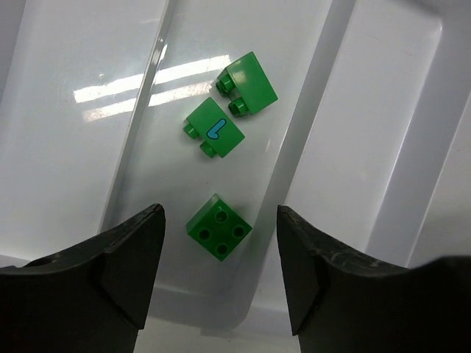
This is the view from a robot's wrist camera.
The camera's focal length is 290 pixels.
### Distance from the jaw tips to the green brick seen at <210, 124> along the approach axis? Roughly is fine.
5 cm

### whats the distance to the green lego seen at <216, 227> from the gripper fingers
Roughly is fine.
4 cm

